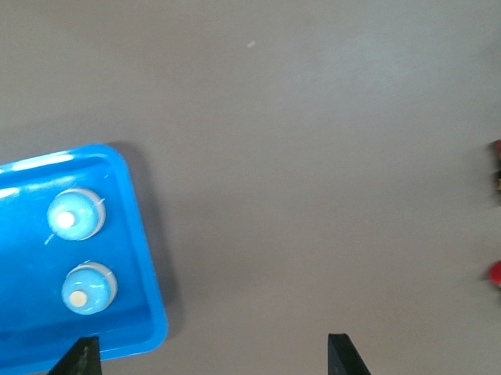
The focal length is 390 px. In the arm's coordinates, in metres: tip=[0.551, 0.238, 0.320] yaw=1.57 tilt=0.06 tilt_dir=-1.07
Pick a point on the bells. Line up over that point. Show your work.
Bells: pixel (75, 214)
Spot straight below the gripper: (241, 212)
Error right in the image ≈ -0.191 m
Error up in the image ≈ 0.006 m
Image right, in the arm's axes = (cos(yaw), sin(yaw)) = (cos(1.57), sin(1.57)) = (0.001, 1.000)
Image up, in the arm's axes = (-sin(yaw), cos(yaw)) = (-1.000, 0.001)
Move = error right × image right + error up × image up = -0.191 × (0.001, 1.000) + 0.006 × (-1.000, 0.001) = (-0.006, -0.191) m
New position = tip + move = (0.551, 0.238) + (-0.006, -0.191) = (0.545, 0.047) m
Length of the move = √((-0.006)² + (-0.191)²) = 0.191 m
Lined up before moving (within 0.02 m)? 0.191 ≥ 0.02, so no
